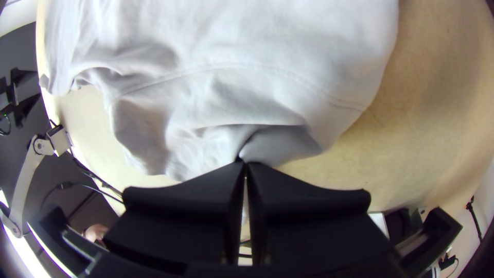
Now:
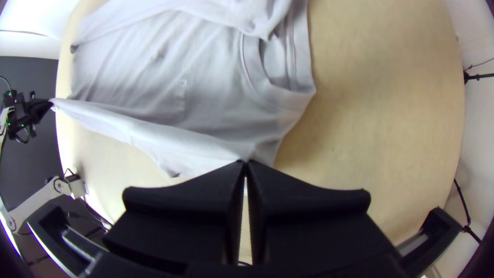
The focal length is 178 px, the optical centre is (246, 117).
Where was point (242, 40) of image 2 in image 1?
out of view
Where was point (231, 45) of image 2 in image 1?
out of view
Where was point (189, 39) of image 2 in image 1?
out of view
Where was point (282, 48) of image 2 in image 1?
out of view
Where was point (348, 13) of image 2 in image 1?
out of view
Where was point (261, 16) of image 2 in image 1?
out of view
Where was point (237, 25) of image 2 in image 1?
out of view
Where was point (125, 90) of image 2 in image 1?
out of view
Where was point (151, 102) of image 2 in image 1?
out of view
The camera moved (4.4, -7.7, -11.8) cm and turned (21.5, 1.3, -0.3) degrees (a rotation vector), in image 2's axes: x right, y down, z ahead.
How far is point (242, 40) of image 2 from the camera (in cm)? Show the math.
Match in image 1: out of view, so can't triangulate
Depth by eye ~ 18.8 cm
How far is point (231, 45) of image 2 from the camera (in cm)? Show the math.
Match in image 1: out of view, so can't triangulate
Depth by eye ~ 19.3 cm
